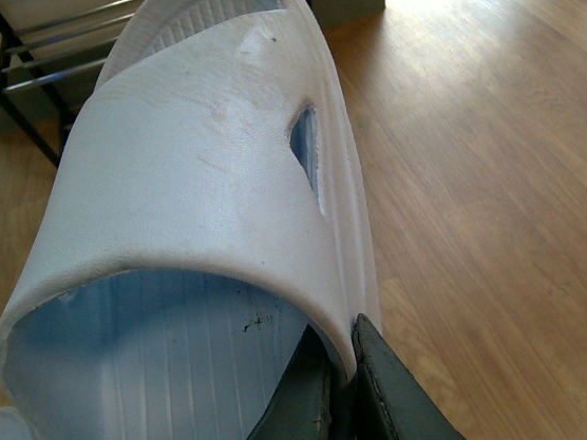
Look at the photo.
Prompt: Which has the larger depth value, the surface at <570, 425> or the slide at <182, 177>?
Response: Farther: the surface at <570, 425>

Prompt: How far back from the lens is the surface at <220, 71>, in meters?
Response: I'd say 0.092 meters.

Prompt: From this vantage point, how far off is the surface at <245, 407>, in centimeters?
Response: Looks like 12.3 centimeters.

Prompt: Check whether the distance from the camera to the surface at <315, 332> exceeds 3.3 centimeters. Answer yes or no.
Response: yes

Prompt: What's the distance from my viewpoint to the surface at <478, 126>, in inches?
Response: 27.0 inches.

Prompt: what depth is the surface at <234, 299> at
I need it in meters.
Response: It's 0.141 meters away.

